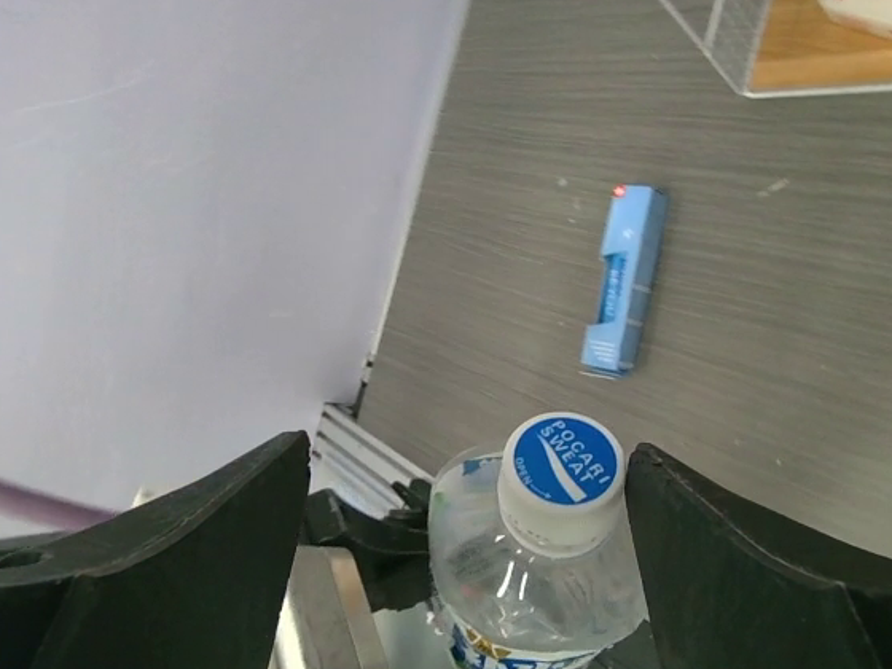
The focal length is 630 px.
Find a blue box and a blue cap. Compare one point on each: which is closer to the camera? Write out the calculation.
Blue box: at (623, 284), depth ≈ 53.9 cm
Blue cap: at (561, 461), depth ≈ 14.6 cm
Compare the depths: 14.6 < 53.9
Closer: blue cap
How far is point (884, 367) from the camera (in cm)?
43.0
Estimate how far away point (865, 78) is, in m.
0.442
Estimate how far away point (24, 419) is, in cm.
63.3
